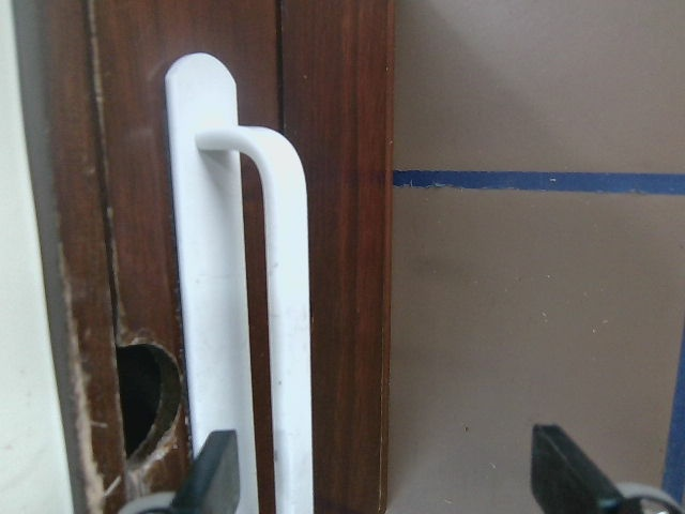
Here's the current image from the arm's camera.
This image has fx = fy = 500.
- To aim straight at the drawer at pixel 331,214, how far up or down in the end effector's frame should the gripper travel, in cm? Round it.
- up by 7 cm
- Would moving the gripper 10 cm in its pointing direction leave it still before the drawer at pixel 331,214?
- no
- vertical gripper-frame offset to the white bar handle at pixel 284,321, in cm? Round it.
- up by 4 cm
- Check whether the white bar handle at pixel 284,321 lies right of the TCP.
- no
